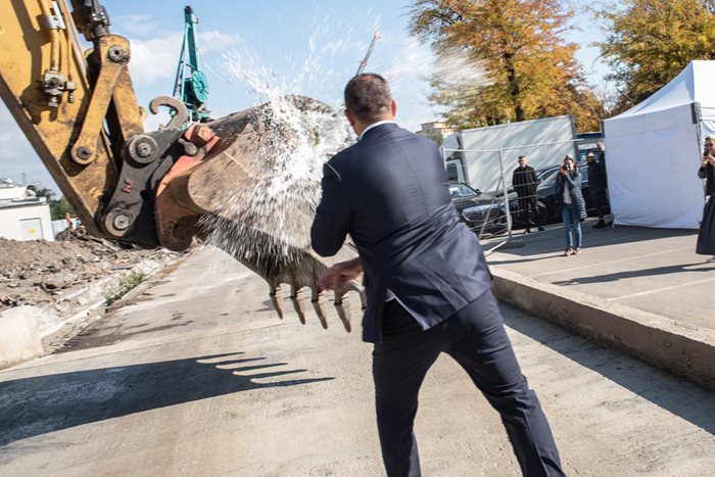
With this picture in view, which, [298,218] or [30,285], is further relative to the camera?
[30,285]

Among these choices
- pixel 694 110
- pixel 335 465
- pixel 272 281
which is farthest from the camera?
pixel 694 110

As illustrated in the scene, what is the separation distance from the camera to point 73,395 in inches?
206

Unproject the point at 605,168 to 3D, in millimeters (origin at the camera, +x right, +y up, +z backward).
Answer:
(5824, 1657, -13883)

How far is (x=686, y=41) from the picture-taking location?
2245 centimetres

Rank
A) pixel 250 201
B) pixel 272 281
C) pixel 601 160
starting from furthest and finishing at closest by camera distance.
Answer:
pixel 601 160
pixel 272 281
pixel 250 201

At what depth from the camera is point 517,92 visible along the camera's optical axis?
2245 centimetres

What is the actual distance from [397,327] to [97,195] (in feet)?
8.70

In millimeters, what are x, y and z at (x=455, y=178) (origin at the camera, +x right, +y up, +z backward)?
(3159, 1952, -19125)

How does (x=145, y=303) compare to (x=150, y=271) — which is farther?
(x=150, y=271)

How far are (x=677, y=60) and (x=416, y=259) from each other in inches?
993

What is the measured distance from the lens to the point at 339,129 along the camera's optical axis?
181 inches

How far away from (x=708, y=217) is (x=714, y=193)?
1.19ft

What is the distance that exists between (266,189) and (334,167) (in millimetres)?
1836

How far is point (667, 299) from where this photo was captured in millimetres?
6023

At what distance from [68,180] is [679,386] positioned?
13.7ft

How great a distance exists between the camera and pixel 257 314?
813 cm

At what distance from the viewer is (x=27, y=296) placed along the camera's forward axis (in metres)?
11.8

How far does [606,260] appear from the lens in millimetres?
8992

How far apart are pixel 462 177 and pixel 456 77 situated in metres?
14.0

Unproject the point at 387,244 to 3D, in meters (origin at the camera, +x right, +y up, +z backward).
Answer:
(0.12, -0.03, -2.43)

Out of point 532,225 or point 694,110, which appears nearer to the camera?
point 694,110

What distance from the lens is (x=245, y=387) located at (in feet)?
15.7
